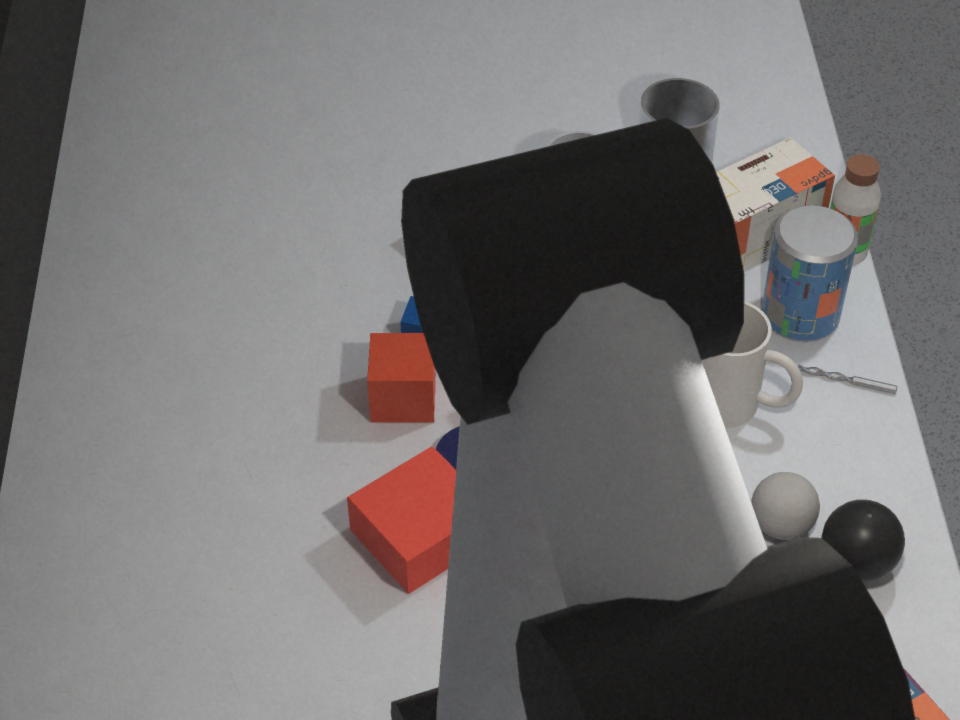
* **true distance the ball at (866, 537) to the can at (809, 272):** 0.27 m
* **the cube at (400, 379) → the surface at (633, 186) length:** 0.83 m
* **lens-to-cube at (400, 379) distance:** 1.50 m
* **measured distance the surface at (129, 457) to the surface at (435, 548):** 0.30 m
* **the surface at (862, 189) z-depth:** 1.60 m
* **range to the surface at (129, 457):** 1.51 m
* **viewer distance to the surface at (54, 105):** 1.77 m
